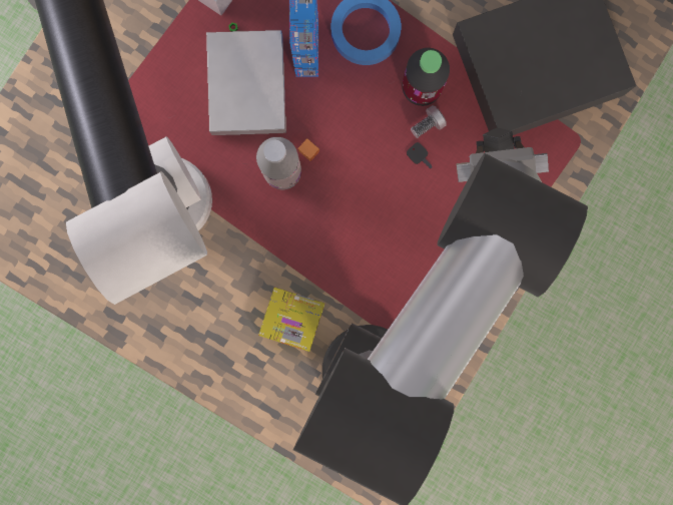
(1) Based on this photo, what's the distance between the key at (418, 154) and the box at (304, 37)?
Solution: About 0.28 m apart.
(2) Along the camera's optical axis, how much farther is point (642, 111) than the block at (498, 140)?
Solution: 1.17 m, approximately.
(3) Estimate depth: the box at (304, 37).
Solution: That's 1.28 m.
(4) So how far away from us is the key at (418, 154) in this picture?
Solution: Roughly 1.45 m.
(5) i need the depth for point (226, 2)
Solution: Roughly 1.45 m.
